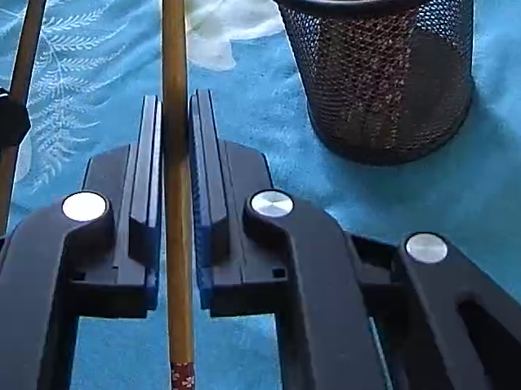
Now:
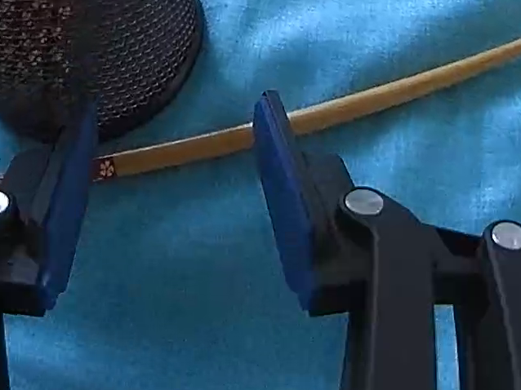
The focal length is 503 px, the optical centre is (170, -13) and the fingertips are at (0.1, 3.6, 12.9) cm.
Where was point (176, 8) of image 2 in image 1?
[465, 78]
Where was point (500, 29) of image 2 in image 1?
out of view
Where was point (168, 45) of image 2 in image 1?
[458, 102]
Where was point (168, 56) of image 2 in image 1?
[457, 109]
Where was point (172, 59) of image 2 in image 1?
[458, 110]
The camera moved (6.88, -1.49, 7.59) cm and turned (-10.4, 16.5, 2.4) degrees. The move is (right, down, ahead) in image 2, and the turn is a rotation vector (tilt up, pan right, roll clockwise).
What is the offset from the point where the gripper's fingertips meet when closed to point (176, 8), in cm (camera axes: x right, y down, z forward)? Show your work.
In image 1: (465, 78)
Lens distortion: too large to triangulate
Depth by eye: about 14.5 cm
Right of the camera = (x - centre x) * depth / focal length = (176 - 170) * 14.5 / 503 = 0.2 cm
Down from the camera = (y - centre y) * depth / focal length = (8 - (-13)) * 14.5 / 503 = 0.6 cm
Offset = (right, down, depth) - fingertips = (0.2, 0.6, 14.5) - (0.1, 3.6, 12.9) = (0.1, -3.0, 1.6) cm
Is that point where the fingertips would close? no
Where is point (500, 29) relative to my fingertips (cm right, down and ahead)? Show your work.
In image 1: out of view, so can't triangulate
Depth by eye: about 13.8 cm
Right of the camera: about 10.8 cm
Down from the camera: about 1.4 cm
Offset = (right, down, depth) - fingertips = (10.8, 1.4, 13.8) - (0.1, 3.6, 12.9) = (10.7, -2.2, 0.9) cm
Is that point where the fingertips would close? no
